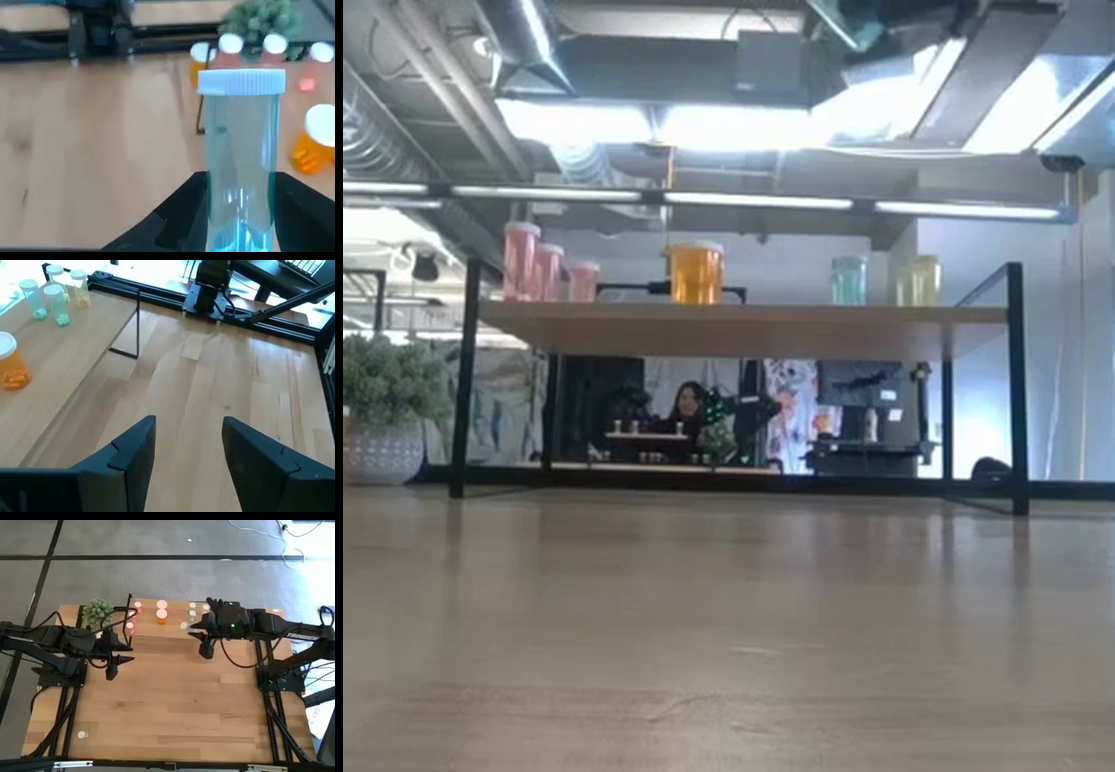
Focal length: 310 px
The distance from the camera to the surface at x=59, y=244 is 413 millimetres.
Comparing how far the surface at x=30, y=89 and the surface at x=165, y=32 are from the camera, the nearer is the surface at x=30, y=89.
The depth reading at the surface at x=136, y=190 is 461 millimetres.
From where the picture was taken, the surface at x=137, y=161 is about 494 millimetres away.
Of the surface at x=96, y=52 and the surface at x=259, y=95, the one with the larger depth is the surface at x=96, y=52.
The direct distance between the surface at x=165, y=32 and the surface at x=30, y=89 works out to 290 millimetres.
